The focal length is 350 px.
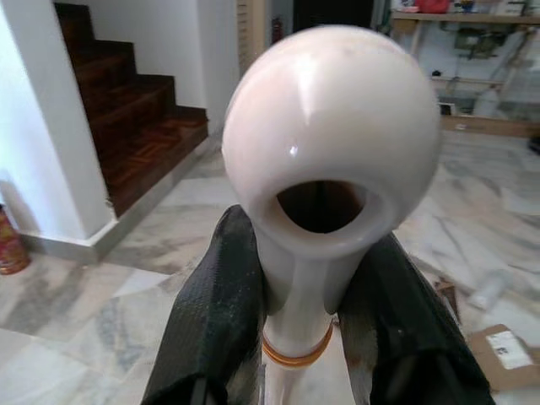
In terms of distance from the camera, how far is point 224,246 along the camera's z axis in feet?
0.231

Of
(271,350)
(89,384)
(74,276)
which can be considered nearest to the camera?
(271,350)

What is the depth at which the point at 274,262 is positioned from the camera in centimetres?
6.6

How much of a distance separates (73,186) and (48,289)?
1.095ft

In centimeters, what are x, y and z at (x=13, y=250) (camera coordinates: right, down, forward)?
(-82.3, 14.6, 108.4)

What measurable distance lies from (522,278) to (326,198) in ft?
4.458

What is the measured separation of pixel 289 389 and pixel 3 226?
48.74 inches

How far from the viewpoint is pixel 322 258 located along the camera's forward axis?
6.0 centimetres

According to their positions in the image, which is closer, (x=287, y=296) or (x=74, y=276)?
(x=287, y=296)

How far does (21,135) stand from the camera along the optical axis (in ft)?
3.020

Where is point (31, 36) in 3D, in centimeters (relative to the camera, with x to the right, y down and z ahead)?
(-58.8, -40.8, 83.3)

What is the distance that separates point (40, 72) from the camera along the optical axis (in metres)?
0.863

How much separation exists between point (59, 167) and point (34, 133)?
0.104m

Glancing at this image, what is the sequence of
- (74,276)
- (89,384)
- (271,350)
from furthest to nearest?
(74,276) → (89,384) → (271,350)

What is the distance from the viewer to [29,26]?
0.827 m

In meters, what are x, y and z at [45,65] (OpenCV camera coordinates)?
(-0.581, -0.355, 0.874)

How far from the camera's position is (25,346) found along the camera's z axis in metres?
0.892

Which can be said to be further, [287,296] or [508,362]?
[508,362]

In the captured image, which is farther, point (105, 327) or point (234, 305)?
point (105, 327)

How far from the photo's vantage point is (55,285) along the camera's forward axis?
3.495 feet

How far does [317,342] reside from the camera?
0.099 metres

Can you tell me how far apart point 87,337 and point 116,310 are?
0.102 meters

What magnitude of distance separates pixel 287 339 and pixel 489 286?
1.232 m
